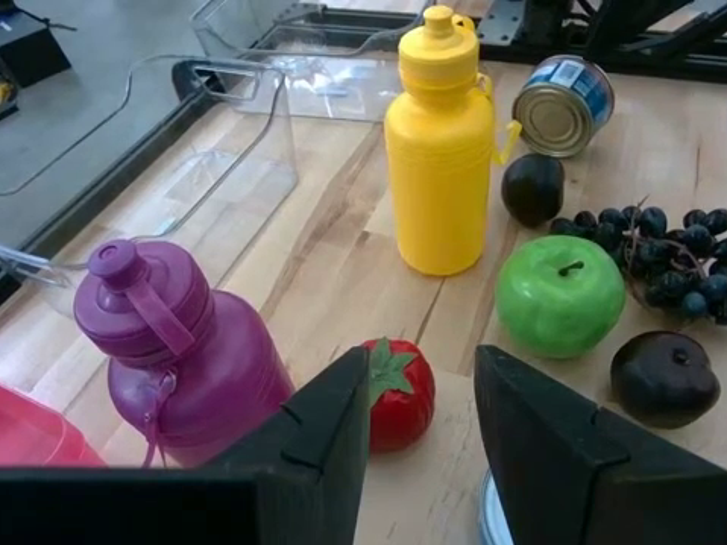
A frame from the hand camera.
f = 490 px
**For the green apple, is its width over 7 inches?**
no

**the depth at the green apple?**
11.7 inches

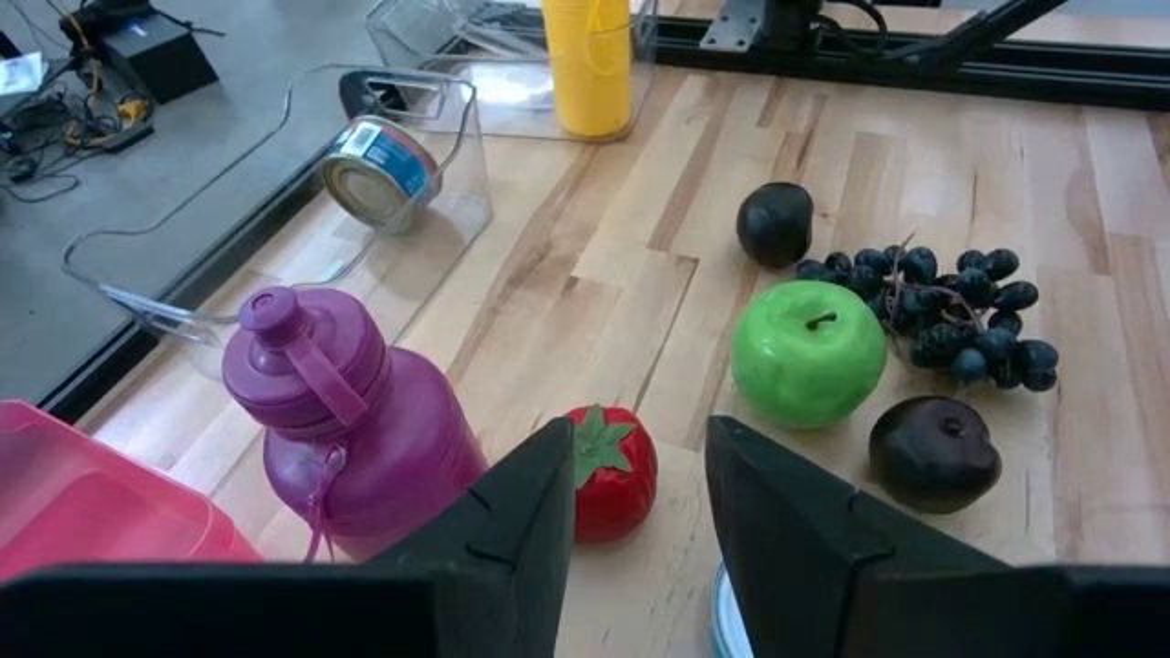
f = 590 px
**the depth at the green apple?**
11.7 inches

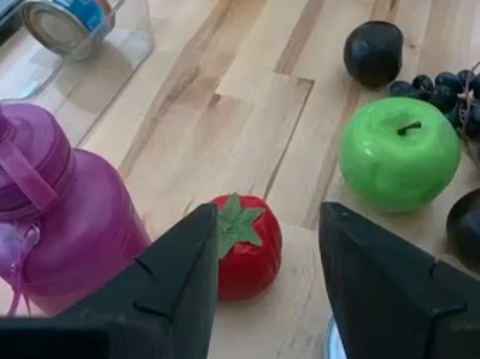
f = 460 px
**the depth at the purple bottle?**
7.6 inches

